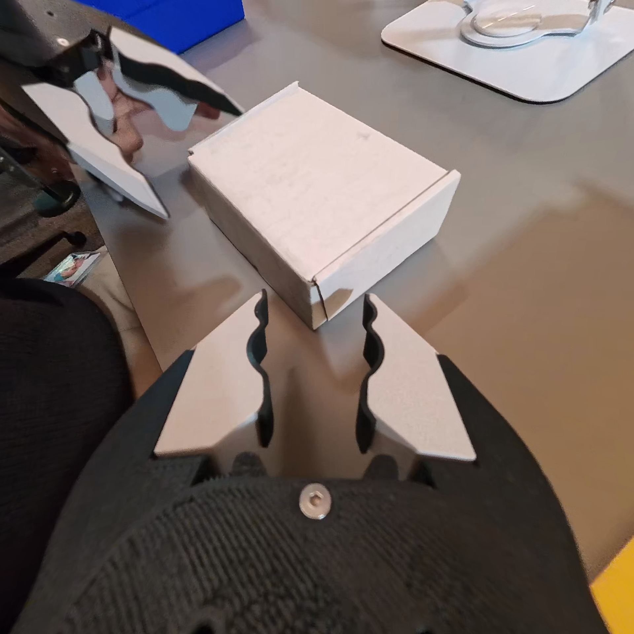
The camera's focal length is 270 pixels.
Q1. Who is nearer to the camera, the spot at (250, 246) or the spot at (207, 374)?
(A) the spot at (250, 246)
(B) the spot at (207, 374)
A1. B

Q2. Depth estimate for the spot at (60, 85), please.
(A) 18.3cm
(B) 12.4cm
A2. A

Q3. The spot at (520, 67) and the spot at (201, 331): which is further from the camera?
(A) the spot at (201, 331)
(B) the spot at (520, 67)
A3. B

Q4. what depth is the spot at (180, 135) at
(A) 43.9cm
(B) 29.8cm
(C) 64.7cm
(D) 20.2cm
A4. B

Q5. What is the true 3D distance from the spot at (180, 135) to the spot at (250, 246)?
(A) 22.3cm
(B) 8.2cm
(C) 13.5cm
A5. A

Q6. Give the depth of the spot at (69, 126) relative to the camera.
(A) 17.0cm
(B) 24.5cm
A6. A

